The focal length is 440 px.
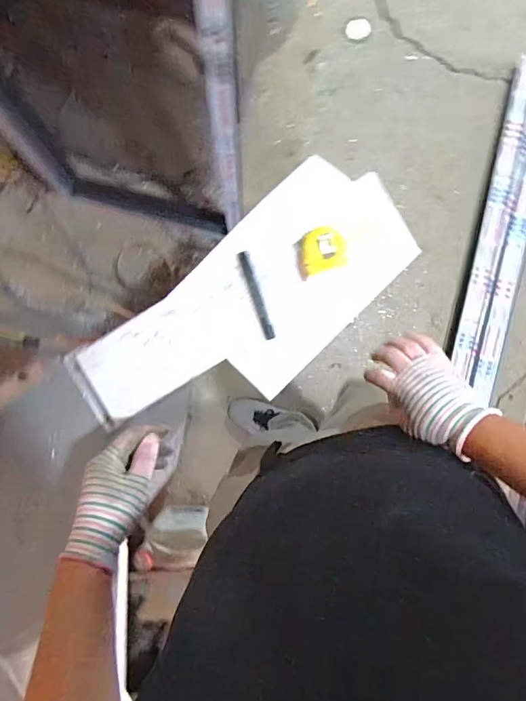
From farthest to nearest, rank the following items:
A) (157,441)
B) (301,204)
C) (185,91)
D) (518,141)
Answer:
(518,141) > (185,91) > (301,204) > (157,441)

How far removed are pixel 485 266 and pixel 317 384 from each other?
2.007ft

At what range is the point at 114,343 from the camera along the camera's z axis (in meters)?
0.623

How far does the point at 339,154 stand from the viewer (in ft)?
4.554

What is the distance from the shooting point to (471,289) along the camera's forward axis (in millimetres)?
1313

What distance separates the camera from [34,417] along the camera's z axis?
2.060 feet

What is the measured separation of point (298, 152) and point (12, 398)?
1128 mm

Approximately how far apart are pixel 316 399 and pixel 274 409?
0.515 feet

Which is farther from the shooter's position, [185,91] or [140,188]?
[140,188]

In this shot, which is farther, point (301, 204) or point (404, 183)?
point (404, 183)

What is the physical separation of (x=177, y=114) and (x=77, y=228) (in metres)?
0.529

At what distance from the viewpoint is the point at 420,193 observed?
138.6 cm

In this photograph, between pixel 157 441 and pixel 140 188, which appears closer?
pixel 157 441

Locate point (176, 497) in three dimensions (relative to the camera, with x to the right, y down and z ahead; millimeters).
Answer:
(-267, 453, 1358)

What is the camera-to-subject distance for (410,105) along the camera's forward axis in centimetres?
133.4

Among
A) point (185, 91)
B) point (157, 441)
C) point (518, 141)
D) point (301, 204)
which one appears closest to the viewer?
point (157, 441)

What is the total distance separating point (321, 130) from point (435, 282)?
0.598 metres

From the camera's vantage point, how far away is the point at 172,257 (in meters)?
1.393

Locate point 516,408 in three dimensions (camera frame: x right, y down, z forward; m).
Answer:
(0.794, 0.181, 1.377)

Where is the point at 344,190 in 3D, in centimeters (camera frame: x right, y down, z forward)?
(11.1, -22.0, 60.6)

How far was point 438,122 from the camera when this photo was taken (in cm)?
133.4

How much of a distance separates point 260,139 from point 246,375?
3.306 feet

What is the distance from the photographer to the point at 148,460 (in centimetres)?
48.6
